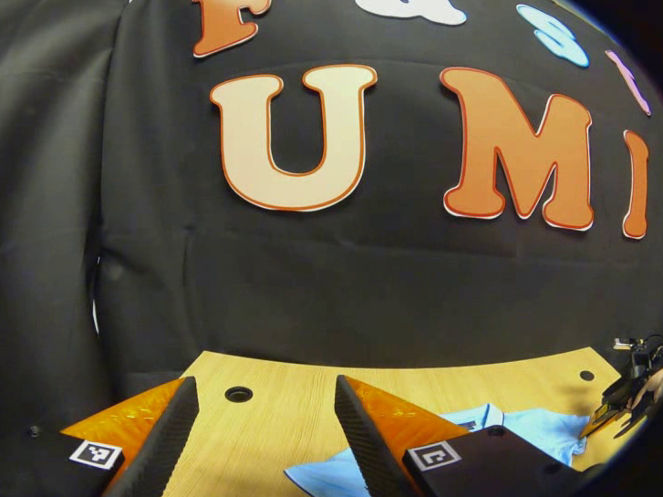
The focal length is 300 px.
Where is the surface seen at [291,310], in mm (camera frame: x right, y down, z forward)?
(-82, 149, 601)

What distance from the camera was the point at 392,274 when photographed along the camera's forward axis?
0.551m

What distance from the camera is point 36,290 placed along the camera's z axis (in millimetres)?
308

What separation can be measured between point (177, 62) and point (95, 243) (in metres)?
0.532

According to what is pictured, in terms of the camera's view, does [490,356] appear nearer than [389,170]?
No

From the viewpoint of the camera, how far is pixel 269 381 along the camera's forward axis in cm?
53.6

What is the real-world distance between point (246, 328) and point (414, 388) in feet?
1.327

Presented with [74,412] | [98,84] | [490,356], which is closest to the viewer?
[74,412]

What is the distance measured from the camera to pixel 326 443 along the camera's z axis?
1.218ft

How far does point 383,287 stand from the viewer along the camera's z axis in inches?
22.14

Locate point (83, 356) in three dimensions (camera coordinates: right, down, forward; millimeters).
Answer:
(-481, 248, 386)

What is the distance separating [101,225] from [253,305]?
395 millimetres

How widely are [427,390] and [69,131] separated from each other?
94.3cm

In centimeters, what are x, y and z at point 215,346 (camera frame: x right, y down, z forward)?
(-27.9, 27.8, 64.5)

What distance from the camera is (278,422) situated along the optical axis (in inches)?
16.31

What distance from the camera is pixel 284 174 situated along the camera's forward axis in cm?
53.3

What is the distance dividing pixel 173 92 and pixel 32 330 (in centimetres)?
66.0

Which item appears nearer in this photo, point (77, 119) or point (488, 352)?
point (77, 119)

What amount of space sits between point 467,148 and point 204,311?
0.682 metres

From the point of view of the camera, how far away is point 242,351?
0.640m

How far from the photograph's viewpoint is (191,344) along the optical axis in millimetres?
631

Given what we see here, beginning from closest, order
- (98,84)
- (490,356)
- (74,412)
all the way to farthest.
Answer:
(74,412) → (98,84) → (490,356)

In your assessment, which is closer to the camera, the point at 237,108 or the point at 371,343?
the point at 237,108
